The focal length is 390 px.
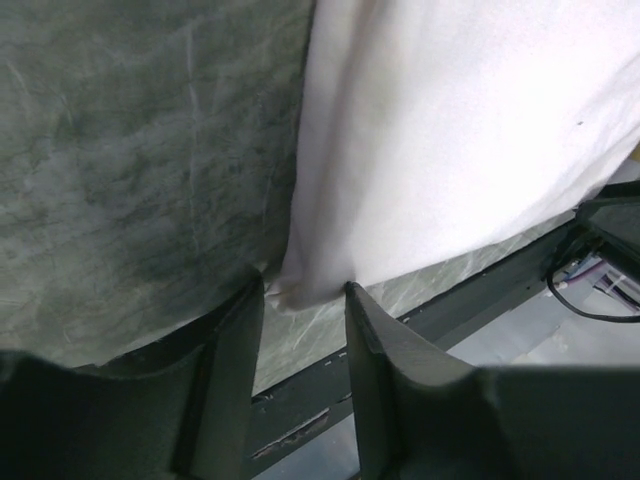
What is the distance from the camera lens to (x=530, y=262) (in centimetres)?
34.6

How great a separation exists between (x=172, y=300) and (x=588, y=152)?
20.2cm

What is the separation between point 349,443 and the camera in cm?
39.5

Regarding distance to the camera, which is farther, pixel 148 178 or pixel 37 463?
pixel 148 178

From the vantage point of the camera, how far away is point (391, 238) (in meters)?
0.145

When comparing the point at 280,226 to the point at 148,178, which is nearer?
the point at 148,178

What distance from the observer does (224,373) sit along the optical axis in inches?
3.52

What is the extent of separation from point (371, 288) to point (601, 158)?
14.4 cm

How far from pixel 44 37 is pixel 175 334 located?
0.064 m

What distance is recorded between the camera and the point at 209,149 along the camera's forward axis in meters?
0.101

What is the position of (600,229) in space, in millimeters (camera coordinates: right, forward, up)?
(179, 246, 8)

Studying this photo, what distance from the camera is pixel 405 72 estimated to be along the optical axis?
0.100 m

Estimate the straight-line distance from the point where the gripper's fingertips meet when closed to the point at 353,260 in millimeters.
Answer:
23

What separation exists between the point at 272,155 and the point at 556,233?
0.309 metres

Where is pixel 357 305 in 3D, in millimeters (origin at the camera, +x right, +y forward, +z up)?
(11, 114, -18)

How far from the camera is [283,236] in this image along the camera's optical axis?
14.0cm

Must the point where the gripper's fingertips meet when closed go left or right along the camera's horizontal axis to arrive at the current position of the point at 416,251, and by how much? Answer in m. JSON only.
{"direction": "right", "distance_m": 0.046}

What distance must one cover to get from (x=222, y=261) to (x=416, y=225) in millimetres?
72

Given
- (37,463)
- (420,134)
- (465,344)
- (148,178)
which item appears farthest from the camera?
(465,344)

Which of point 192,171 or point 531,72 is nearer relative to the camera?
point 192,171

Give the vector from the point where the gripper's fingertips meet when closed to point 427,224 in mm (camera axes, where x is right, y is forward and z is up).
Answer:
(48, 2, 25)

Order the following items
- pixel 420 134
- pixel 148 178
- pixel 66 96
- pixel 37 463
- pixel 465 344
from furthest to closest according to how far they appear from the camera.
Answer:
pixel 465 344 > pixel 420 134 > pixel 148 178 > pixel 66 96 > pixel 37 463

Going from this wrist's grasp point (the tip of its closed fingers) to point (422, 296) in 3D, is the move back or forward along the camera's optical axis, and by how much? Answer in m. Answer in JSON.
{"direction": "forward", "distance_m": 0.109}

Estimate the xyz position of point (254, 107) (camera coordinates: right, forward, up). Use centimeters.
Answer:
(-1.6, 10.0, 3.5)

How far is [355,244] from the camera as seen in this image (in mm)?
137

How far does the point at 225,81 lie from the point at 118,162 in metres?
0.031

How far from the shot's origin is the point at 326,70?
9.9cm
